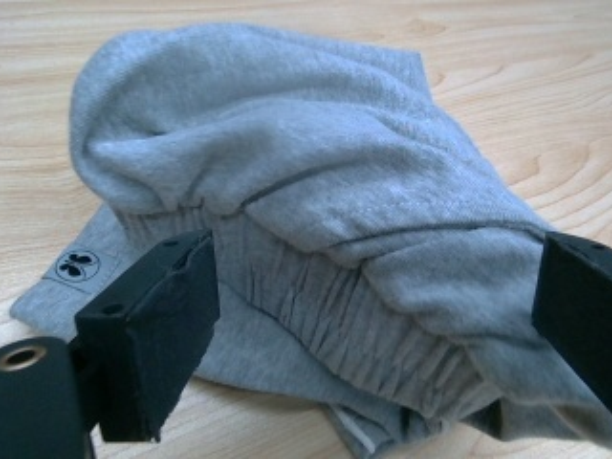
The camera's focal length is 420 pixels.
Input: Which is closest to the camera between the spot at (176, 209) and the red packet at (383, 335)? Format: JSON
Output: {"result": null}
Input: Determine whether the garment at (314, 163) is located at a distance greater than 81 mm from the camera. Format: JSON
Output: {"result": true}
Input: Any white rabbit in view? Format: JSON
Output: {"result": false}
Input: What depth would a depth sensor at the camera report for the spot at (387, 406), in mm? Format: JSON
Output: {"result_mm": 152}
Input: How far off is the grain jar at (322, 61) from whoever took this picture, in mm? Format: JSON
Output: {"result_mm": null}
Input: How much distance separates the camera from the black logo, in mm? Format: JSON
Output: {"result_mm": 177}
